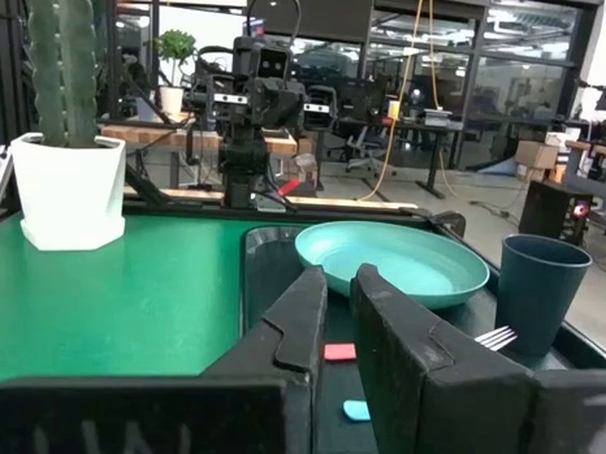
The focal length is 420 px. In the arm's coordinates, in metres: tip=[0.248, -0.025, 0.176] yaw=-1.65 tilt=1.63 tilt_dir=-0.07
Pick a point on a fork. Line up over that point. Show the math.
Fork: at (501, 334)
Where the gripper would land: below the image
Offset right in the image ≈ 0.204 m
Offset up in the image ≈ 0.274 m
Image right, in the arm's axes = (cos(yaw), sin(yaw)) = (cos(-1.65), sin(-1.65)) = (-0.079, -0.997)
Image up, in the arm's axes = (-sin(yaw), cos(yaw)) = (0.997, -0.079)
Move = offset right · image right + offset up · image up = 0.204 · (-0.079, -0.997) + 0.274 · (0.997, -0.079) = (0.257, -0.225) m
Target = tip + move = (0.248, -0.025) + (0.257, -0.225) = (0.505, -0.250) m
Distance to move = √(0.257² + (-0.225)²) = 0.342 m
Lined up to begin with (within 0.02 m)? 0.342 ≥ 0.02, so no
